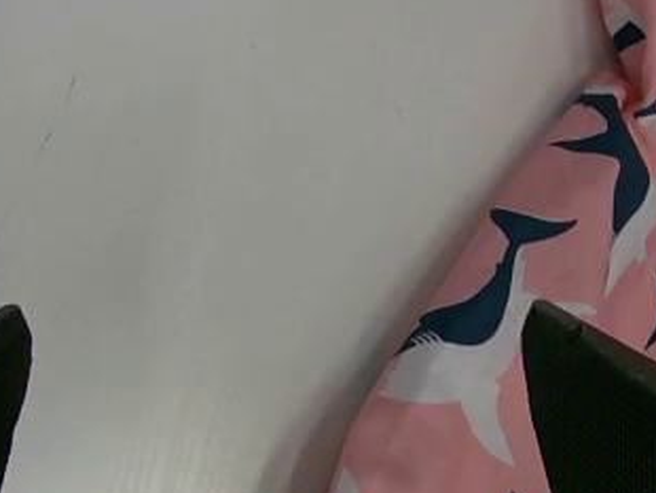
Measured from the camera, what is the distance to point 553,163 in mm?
450

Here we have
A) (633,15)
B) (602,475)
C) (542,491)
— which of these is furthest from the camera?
(633,15)

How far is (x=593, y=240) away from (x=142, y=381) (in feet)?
0.793

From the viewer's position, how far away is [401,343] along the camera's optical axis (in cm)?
40.1

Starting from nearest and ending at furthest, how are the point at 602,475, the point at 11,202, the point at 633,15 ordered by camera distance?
the point at 602,475 < the point at 11,202 < the point at 633,15

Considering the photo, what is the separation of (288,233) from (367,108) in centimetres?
7.8

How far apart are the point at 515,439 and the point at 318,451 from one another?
0.094 m

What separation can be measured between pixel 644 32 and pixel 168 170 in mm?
305

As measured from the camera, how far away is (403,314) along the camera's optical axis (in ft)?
1.322

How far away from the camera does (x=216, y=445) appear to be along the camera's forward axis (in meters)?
0.348

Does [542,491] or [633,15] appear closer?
[542,491]

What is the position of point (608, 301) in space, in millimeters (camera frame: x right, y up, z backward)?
(151, -30, -453)

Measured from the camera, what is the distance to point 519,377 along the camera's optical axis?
398mm

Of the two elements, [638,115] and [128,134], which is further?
[638,115]

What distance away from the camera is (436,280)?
1.364 feet

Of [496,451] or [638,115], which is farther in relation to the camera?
[638,115]

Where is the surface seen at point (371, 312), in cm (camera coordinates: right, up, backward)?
(1.9, -3.2, -39.4)

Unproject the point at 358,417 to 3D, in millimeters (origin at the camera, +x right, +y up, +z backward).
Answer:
(13, -77, -369)

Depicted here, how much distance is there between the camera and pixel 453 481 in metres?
0.368

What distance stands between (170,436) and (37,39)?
0.173 meters

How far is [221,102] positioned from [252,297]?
3.48 inches

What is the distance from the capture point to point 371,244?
39.7cm

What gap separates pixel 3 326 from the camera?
0.435 feet
